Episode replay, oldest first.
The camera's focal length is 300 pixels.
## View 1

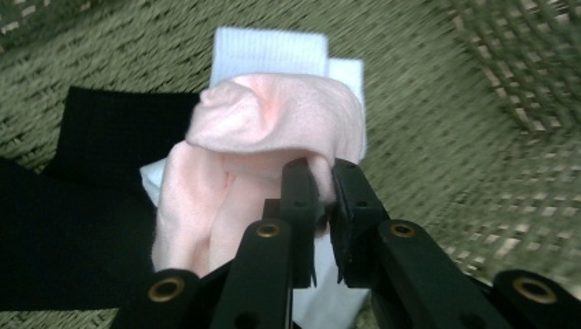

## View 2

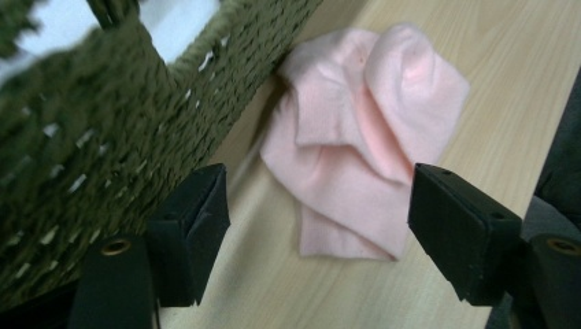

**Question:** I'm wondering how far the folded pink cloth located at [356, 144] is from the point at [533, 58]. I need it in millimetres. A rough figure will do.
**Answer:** roughly 161 mm

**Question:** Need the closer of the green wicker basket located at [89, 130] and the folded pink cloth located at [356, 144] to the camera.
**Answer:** the green wicker basket

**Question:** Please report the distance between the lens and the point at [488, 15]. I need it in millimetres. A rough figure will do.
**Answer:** roughly 207 mm

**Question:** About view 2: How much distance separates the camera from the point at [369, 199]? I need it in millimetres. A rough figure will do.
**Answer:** roughly 150 mm

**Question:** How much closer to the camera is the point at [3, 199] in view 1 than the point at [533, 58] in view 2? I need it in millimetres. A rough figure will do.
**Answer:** 59 mm

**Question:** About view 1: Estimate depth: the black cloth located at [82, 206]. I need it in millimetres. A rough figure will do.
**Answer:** roughly 147 mm

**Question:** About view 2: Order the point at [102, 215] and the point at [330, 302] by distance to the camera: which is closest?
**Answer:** the point at [102, 215]

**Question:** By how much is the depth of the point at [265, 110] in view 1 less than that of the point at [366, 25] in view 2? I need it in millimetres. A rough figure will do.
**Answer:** 67 mm

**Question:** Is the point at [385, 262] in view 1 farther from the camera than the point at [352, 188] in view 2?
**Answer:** no

